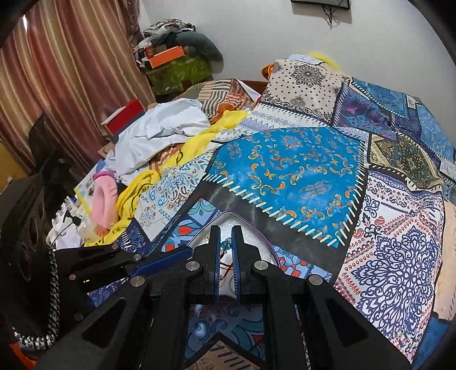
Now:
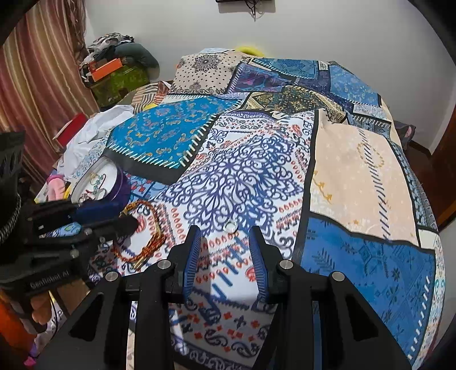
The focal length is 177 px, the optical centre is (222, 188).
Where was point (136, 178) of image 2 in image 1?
[281, 252]
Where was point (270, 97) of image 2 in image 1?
[390, 147]
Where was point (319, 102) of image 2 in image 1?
[423, 161]
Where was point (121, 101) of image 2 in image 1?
[185, 94]
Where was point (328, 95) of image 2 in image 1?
[422, 145]
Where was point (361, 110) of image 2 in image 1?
[445, 168]
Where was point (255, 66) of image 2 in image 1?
[355, 90]
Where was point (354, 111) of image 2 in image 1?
[440, 169]
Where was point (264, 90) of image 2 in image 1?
[380, 133]
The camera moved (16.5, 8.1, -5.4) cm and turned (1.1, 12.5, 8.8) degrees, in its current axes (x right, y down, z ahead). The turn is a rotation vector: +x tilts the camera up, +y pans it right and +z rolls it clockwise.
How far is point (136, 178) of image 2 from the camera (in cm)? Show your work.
In image 1: (281, 252)
Lens distortion: too large to triangulate
Depth ≈ 24.2 cm
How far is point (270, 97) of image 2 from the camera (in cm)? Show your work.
In image 1: (390, 147)
Lens distortion: too large to triangulate
Depth ≈ 35.7 cm
